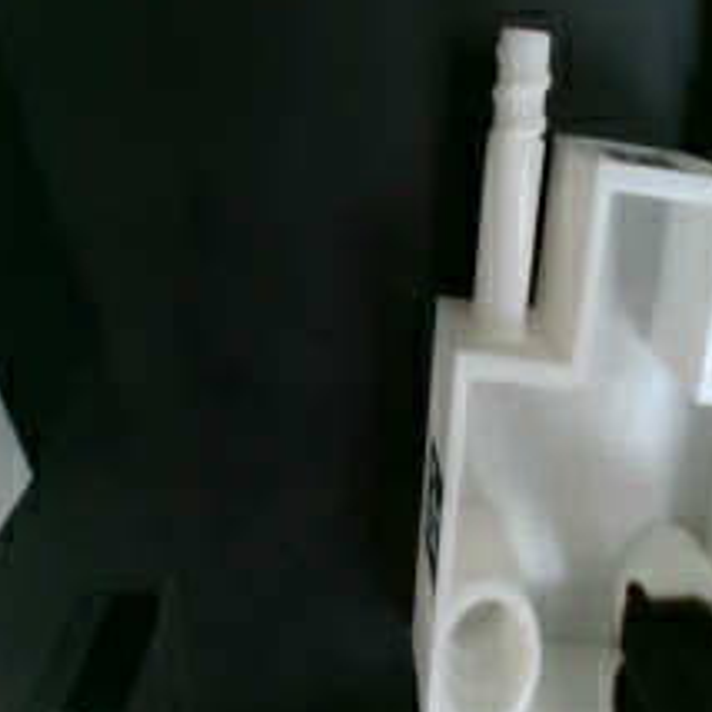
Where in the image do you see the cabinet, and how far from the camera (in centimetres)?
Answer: not in the image
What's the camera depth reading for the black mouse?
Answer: not in this picture
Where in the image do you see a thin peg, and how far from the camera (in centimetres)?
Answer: (520, 168), 13.7 centimetres
